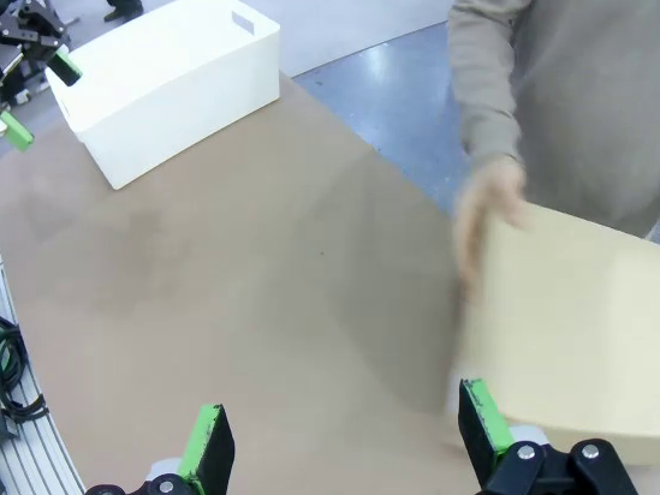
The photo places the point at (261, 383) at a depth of 0.481 m.
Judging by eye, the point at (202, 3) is 0.712 m from the camera.
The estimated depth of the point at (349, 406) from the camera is 0.467 m.
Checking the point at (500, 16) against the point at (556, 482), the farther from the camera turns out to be the point at (500, 16).
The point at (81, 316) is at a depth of 0.522 m.
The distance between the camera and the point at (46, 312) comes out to 0.524 m.
